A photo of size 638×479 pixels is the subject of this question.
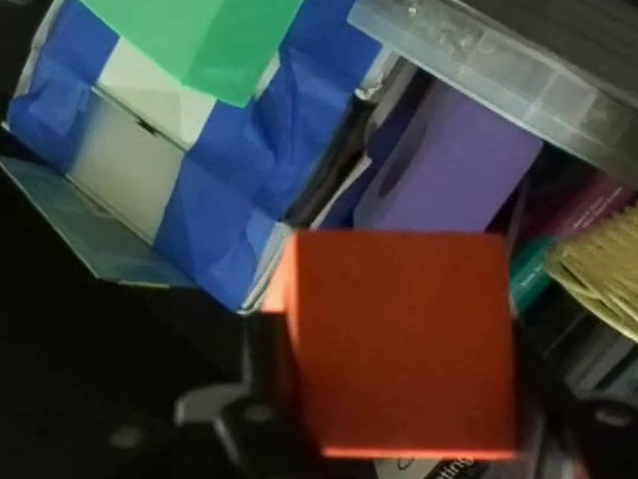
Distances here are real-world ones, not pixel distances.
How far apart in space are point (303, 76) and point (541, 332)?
184mm

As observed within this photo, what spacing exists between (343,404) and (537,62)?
0.642ft

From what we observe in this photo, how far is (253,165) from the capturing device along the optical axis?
16.68 inches

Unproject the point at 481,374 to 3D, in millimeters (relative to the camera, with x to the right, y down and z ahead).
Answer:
(27, 23, 148)

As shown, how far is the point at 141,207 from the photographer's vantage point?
468mm

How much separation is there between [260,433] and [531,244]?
37.8 cm

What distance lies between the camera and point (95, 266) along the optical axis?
1.380ft

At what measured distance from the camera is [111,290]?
0.76 m

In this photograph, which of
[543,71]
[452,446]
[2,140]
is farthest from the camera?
[2,140]

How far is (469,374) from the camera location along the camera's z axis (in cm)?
14.8

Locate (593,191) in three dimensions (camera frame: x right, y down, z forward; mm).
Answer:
(141, -24, 473)

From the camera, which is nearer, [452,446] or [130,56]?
[452,446]

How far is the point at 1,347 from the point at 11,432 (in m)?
0.09

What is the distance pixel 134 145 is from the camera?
0.47 meters

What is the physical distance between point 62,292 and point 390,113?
391mm

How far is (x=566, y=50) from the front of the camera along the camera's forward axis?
0.29 metres

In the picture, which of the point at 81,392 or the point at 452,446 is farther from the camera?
the point at 81,392

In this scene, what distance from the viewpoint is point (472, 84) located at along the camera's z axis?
319 millimetres

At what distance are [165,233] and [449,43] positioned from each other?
19.1 centimetres

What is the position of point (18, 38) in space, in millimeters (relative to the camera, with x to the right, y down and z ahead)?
(-247, -165, 702)

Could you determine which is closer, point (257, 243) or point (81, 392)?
point (257, 243)

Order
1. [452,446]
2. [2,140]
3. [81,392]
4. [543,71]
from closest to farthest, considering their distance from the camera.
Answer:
1. [452,446]
2. [543,71]
3. [81,392]
4. [2,140]

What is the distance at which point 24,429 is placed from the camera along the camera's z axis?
523mm
